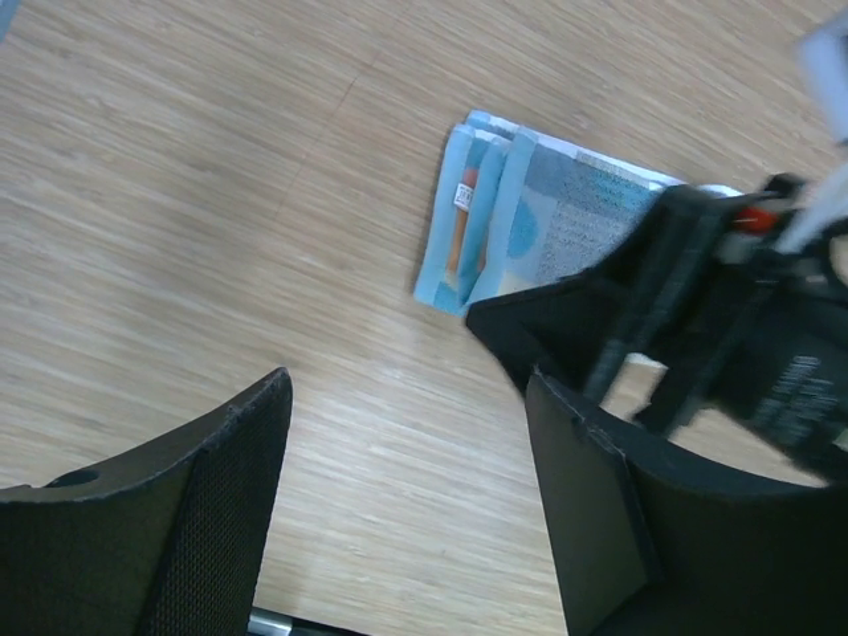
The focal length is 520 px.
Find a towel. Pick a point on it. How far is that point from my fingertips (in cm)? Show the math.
Where the fingertips would meet: pixel (413, 384), depth ≈ 14.9 cm
Towel: pixel (464, 179), depth ≈ 33.3 cm
Ahead = object depth - fingertip depth = 33.3 - 14.9 = 18.4 cm
Right of the fingertips ≈ 2.8 cm
Down from the fingertips ≈ -10.9 cm
Straight-line distance = √(ahead² + right² + down²) = √(18.4² + 2.8² + (-10.9)²) = 21.6 cm
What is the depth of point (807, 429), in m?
0.159
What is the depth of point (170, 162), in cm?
30.5
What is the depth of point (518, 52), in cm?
35.0
